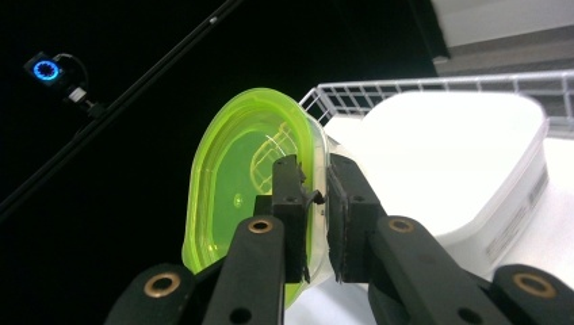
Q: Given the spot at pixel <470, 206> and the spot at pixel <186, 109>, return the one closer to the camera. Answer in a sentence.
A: The spot at pixel <470, 206> is the nearer one.
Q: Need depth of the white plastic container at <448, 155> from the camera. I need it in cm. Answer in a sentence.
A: I'd estimate 17.9 centimeters.
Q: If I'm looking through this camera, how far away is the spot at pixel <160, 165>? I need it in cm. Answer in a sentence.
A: It's 109.9 centimeters away.
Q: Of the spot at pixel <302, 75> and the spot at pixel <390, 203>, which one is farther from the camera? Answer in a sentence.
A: The spot at pixel <302, 75> is the more distant one.
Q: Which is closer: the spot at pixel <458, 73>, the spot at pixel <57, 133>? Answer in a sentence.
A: That would be the spot at pixel <57, 133>.
